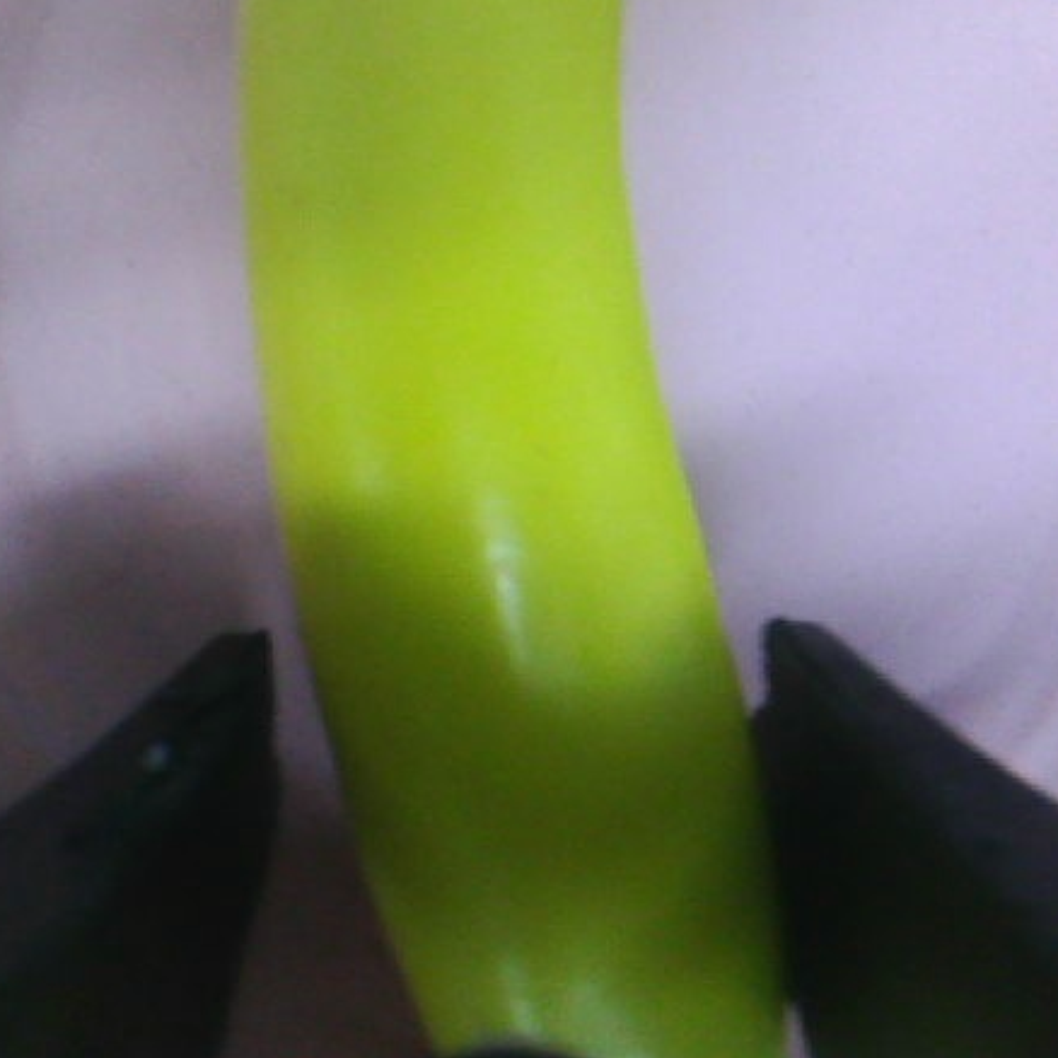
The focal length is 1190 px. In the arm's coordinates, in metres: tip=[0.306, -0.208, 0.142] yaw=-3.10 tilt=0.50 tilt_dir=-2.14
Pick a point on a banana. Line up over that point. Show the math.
Banana: pixel (464, 436)
Where the gripper would land: (507, 770)
Gap right in the picture ≈ -0.012 m
Gap up in the picture ≈ 0.032 m
Picture right, in the arm's axes = (cos(yaw), sin(yaw)) = (cos(-3.10), sin(-3.10)) = (-0.999, -0.042)
Picture up, in the arm's axes = (-sin(yaw), cos(yaw)) = (0.042, -0.999)
Move = gap right × picture right + gap up × picture up = -0.012 × (-0.999, -0.042) + 0.032 × (0.042, -0.999) = (0.013, -0.031) m
New position = tip + move = (0.306, -0.208) + (0.013, -0.031) = (0.319, -0.239) m
Distance to move = √(0.013² + (-0.031)²) = 0.034 m
Lined up already (within 0.02 m)? 0.034 ≥ 0.02, so no
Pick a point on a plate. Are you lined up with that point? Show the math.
Plate: pixel (945, 264)
Where the gripper would land: (507, 770)
Gap right in the picture ≈ 0.061 m
Gap up in the picture ≈ 0.058 m
Picture right, in the arm's axes = (cos(yaw), sin(yaw)) = (cos(-3.10), sin(-3.10)) = (-0.999, -0.042)
Picture up, in the arm's axes = (-sin(yaw), cos(yaw)) = (0.042, -0.999)
Move = gap right × picture right + gap up × picture up = 0.061 × (-0.999, -0.042) + 0.058 × (0.042, -0.999) = (-0.059, -0.061) m
New position = tip + move = (0.306, -0.208) + (-0.059, -0.061) = (0.247, -0.269) m
Distance to move = √((-0.059)² + (-0.061)²) = 0.085 m
Lined up (within 0.02 m)? 0.085 ≥ 0.02, so no
